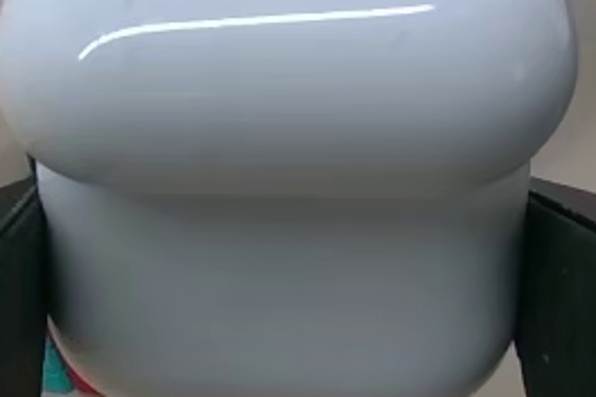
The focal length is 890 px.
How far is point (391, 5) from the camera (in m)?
0.072
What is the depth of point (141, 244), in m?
0.087
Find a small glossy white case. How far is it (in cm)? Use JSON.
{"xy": [285, 145], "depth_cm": 7.4}
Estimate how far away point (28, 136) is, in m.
0.077
